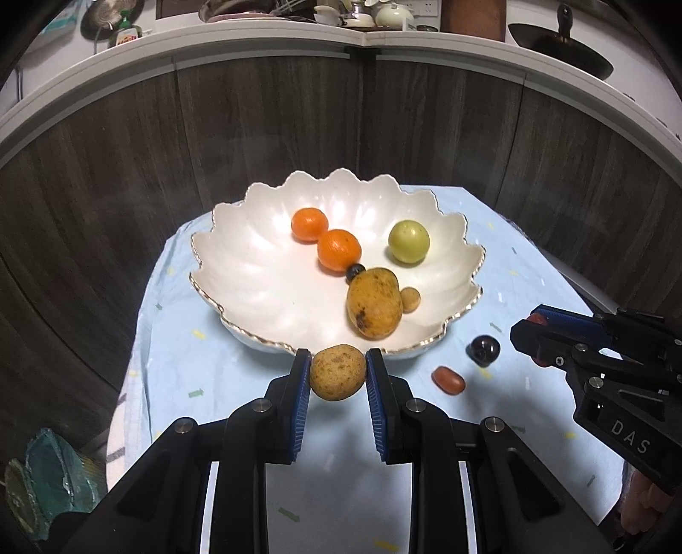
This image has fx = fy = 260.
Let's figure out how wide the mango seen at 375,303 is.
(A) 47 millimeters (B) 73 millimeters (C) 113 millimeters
A

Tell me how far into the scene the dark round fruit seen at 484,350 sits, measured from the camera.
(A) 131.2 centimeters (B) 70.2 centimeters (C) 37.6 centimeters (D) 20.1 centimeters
D

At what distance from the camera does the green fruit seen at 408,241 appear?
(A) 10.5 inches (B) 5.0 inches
A

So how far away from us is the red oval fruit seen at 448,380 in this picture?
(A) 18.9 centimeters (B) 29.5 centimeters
A

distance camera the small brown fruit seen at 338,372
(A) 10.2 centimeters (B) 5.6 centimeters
A

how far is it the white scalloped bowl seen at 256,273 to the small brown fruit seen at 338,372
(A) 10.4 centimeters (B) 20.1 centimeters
B

